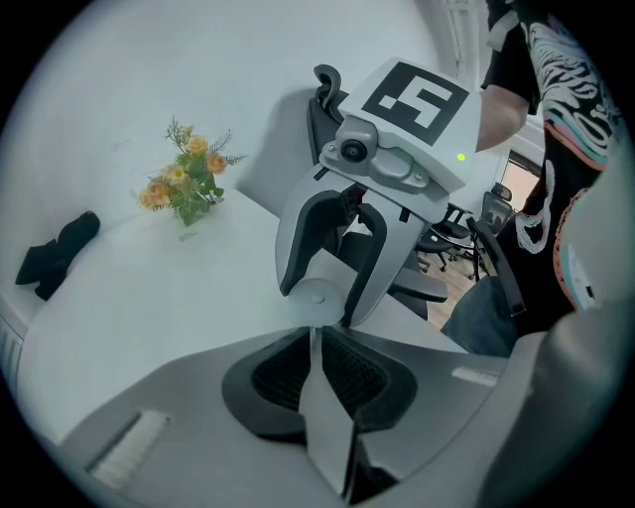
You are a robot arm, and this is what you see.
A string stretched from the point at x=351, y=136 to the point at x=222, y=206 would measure 12.6 inches.
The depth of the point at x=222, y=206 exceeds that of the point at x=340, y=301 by 7.0 inches.
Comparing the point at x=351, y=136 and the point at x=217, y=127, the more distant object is the point at x=217, y=127.
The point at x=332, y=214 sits 5.6 inches from the camera.
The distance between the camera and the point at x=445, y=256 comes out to 61.1 inches.
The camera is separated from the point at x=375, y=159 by 4.0 inches.
